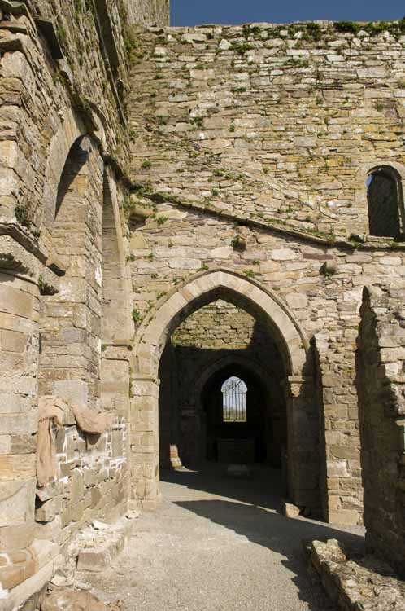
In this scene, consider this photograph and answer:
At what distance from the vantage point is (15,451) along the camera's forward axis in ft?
11.8

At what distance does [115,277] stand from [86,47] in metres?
3.34

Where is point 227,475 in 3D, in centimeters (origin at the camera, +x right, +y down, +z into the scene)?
(56, 386, 1230)

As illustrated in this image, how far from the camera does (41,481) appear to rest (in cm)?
404

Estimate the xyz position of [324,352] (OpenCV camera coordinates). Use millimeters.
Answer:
(1807, 695, 8031)

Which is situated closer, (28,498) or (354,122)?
(28,498)

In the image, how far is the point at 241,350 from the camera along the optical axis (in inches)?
576

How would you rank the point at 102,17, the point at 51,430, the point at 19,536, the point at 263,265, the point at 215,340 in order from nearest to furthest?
the point at 19,536 → the point at 51,430 → the point at 102,17 → the point at 263,265 → the point at 215,340

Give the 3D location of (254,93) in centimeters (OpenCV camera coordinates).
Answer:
(98, -397, 1013)

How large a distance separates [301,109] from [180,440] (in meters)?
8.82

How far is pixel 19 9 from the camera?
12.8ft

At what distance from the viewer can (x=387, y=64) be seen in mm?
10219

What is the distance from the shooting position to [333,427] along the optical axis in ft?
24.7

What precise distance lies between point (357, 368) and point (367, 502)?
1.30 meters

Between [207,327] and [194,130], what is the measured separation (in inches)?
239

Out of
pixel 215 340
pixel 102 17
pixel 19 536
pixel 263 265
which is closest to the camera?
pixel 19 536

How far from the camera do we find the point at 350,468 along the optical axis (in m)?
7.41

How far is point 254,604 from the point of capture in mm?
4312

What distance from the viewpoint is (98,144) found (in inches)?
263

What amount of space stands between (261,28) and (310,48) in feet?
3.36

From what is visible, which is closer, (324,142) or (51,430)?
(51,430)

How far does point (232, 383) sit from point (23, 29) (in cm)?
1717

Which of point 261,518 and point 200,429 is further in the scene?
point 200,429
